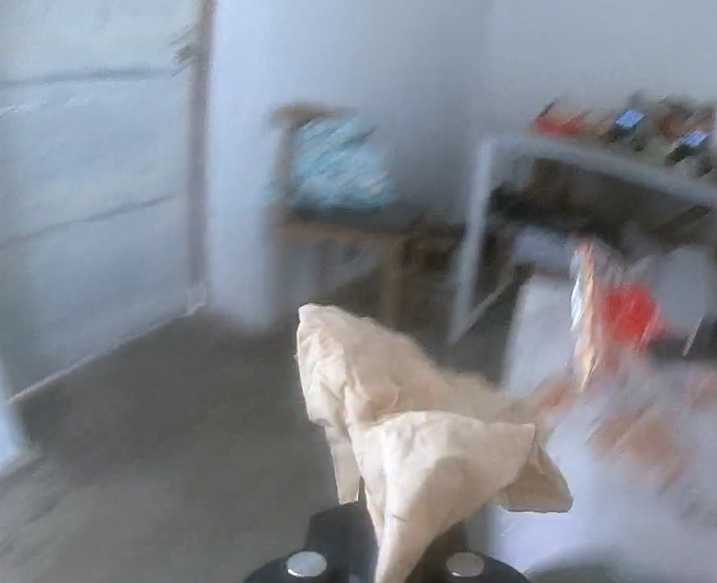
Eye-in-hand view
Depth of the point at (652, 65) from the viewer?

1.97 m

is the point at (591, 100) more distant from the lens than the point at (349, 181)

Yes

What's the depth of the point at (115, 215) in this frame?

1.35 m

